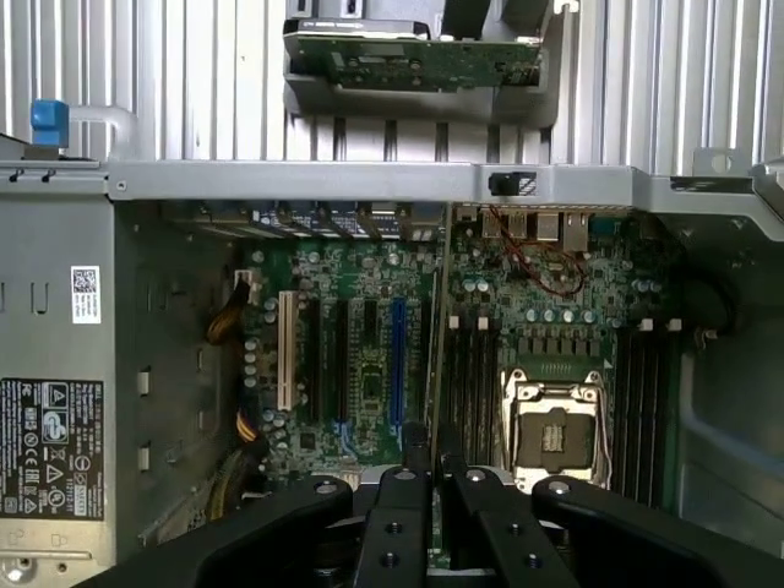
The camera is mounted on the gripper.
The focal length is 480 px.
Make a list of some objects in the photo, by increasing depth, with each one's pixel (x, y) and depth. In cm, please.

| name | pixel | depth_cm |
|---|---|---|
| blue plastic latch | [49, 119] | 21.0 |
| green motherboard | [346, 341] | 34.5 |
| blue expansion slot | [398, 310] | 34.6 |
| black memory slot | [653, 357] | 34.7 |
| black memory slot | [315, 347] | 34.7 |
| black memory slot | [622, 385] | 34.8 |
| black memory slot | [633, 412] | 34.9 |
| black memory slot | [486, 365] | 34.9 |
| black memory slot | [341, 368] | 35.0 |
| black memory slot | [461, 366] | 35.0 |
| black memory slot | [462, 388] | 35.1 |
| black memory slot | [426, 306] | 35.2 |
| black memory slot | [494, 426] | 35.2 |
| black memory slot | [468, 408] | 35.2 |

